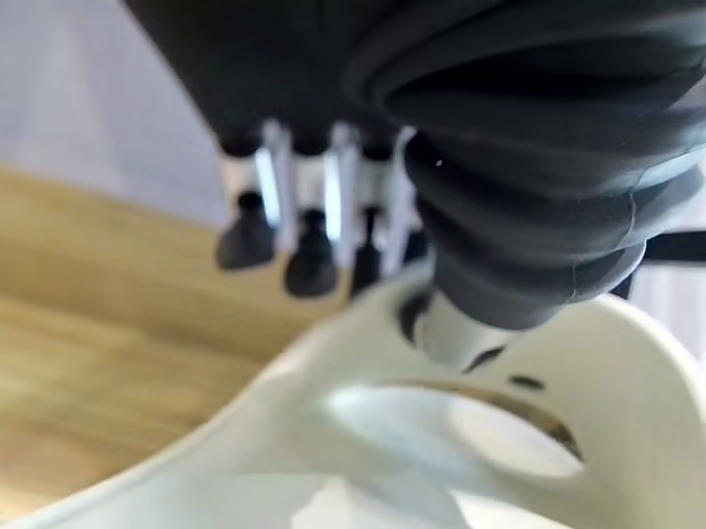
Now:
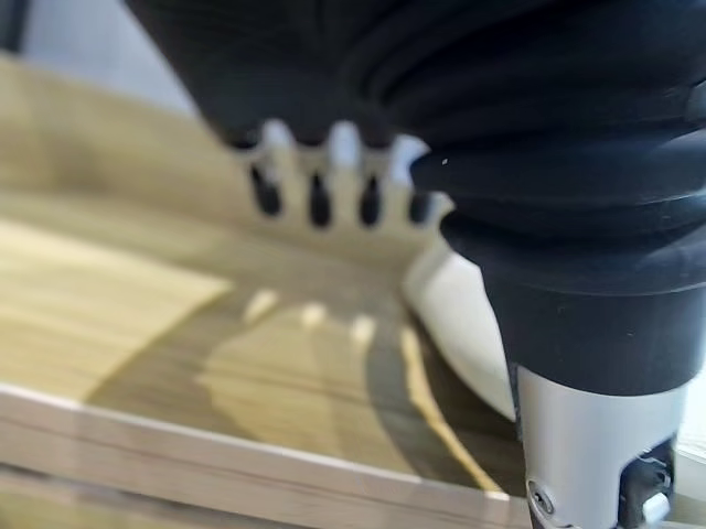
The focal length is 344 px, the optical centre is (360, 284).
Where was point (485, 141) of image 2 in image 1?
on the gripper
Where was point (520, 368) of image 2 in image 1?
on the gripper
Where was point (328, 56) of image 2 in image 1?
on the gripper
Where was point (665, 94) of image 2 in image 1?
on the gripper
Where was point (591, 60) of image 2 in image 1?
on the gripper
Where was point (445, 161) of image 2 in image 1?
on the gripper
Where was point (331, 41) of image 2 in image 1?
on the gripper
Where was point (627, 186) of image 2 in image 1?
on the gripper
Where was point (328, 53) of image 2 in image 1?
on the gripper
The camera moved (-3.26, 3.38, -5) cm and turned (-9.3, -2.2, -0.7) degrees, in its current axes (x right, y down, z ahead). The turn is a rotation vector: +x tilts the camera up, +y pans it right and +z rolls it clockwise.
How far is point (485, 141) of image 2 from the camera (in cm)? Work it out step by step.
Match in image 1: it moves with the camera, so can't triangulate
Depth by eye ≈ 6.3 cm
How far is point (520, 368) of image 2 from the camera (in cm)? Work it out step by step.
Match in image 1: it moves with the camera, so can't triangulate
Depth by eye ≈ 9.3 cm
